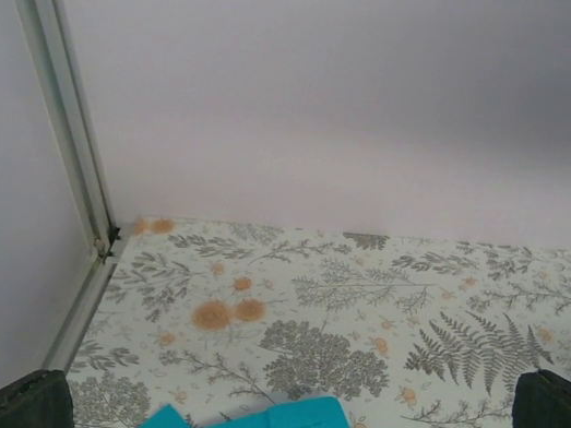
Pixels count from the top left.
Can you estimate how far pixel <535, 3> is from pixel <442, 141> in millimetres? Answer in a sentence.
Measured point to point, pixel <442, 141> and pixel <535, 3> are 154mm apart.
the depth at pixel <442, 141> in millimetres? Answer in a sentence.
The picture puts pixel <442, 141> at a depth of 521mm.
Can you tell how much farther the camera is from pixel <480, 193> than from pixel <535, 3> in millimetres? Answer in a sentence.
Measured from the camera, pixel <480, 193> sits behind pixel <535, 3> by 133mm.
How far does pixel <480, 193> sit from pixel <393, 287> in millimetres? Answer in a sentence.
The Euclidean distance from pixel <393, 287> to pixel <480, 193> measures 154mm.
distance pixel <485, 256> and pixel <221, 127>
Report lengths in millimetres. Answer in a sentence.
Measured point to point, pixel <485, 256> and pixel <221, 127> are 361mm apart.
Quick one: depth of pixel <393, 287> in millimetres? Answer in a sentence.
The scene depth at pixel <393, 287> is 543mm.
